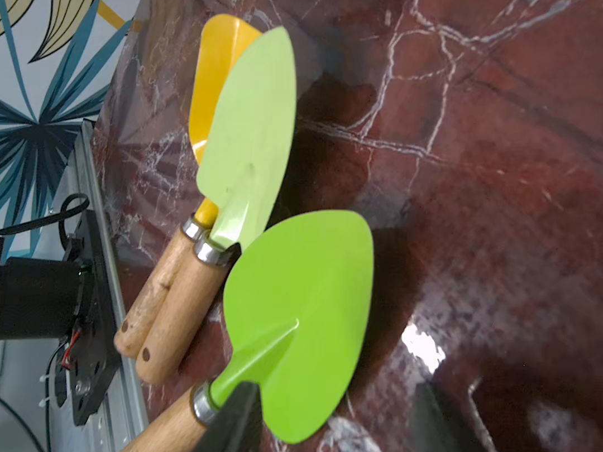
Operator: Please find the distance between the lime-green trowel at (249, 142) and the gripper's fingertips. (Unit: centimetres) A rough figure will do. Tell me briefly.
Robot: Distance from the claw tips to the lime-green trowel at (249, 142) is estimated at 12 cm.
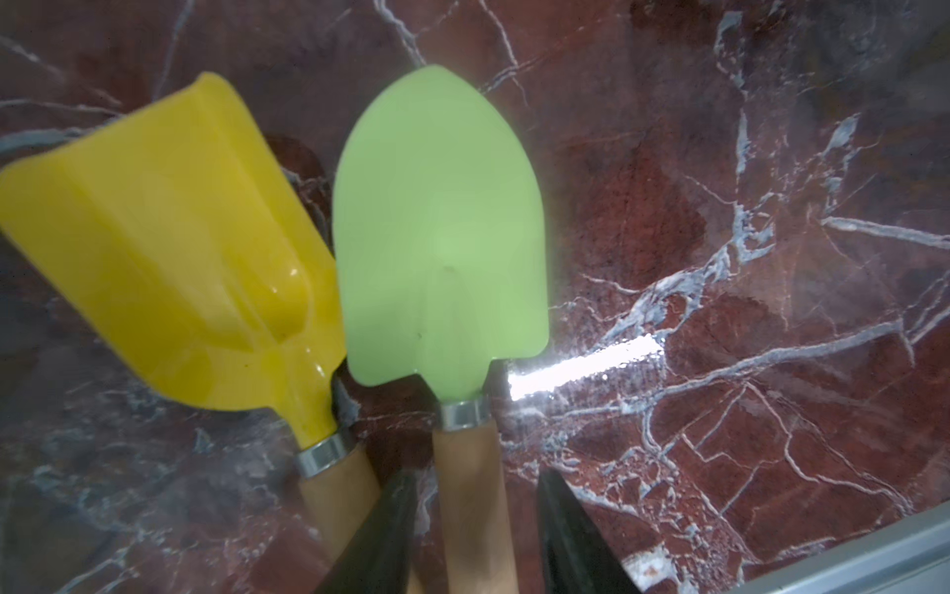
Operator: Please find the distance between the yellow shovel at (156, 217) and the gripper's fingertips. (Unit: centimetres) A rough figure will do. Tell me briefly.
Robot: Distance from the claw tips to the yellow shovel at (156, 217) is estimated at 12 cm.
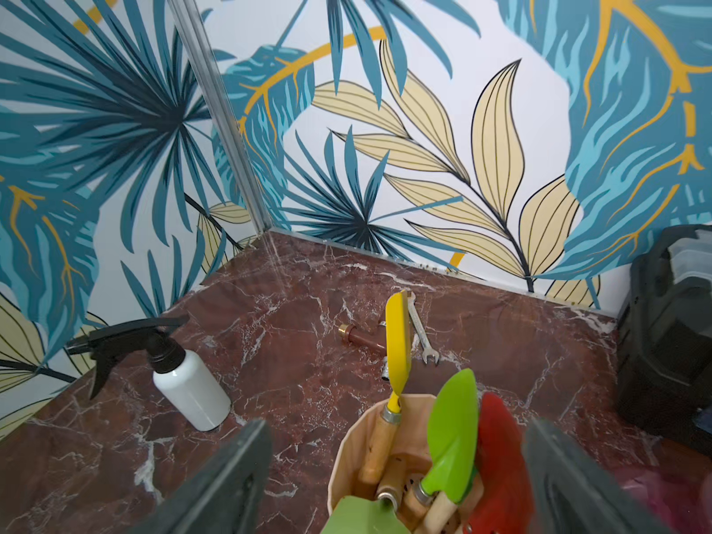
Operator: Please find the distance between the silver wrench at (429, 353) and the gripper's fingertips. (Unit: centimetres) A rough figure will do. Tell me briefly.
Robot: Distance from the claw tips to the silver wrench at (429, 353) is estimated at 38 cm.
